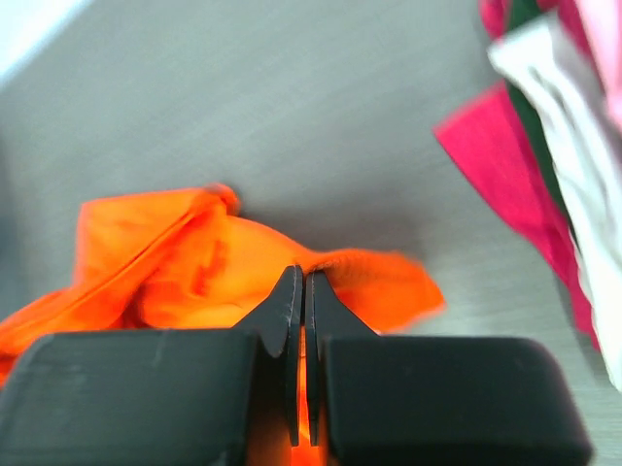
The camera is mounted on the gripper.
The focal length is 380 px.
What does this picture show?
A dark two-fingered gripper is over a bright orange cloth on a grey surface, with pink, red, green and white fabrics at the right.

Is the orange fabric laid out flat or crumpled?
It is crumpled, with visible folds.

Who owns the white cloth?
The photo can't show that.

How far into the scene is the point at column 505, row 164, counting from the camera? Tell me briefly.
Looks like 21.0 centimetres.

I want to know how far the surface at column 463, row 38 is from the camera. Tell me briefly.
The surface at column 463, row 38 sits about 22.7 centimetres away.

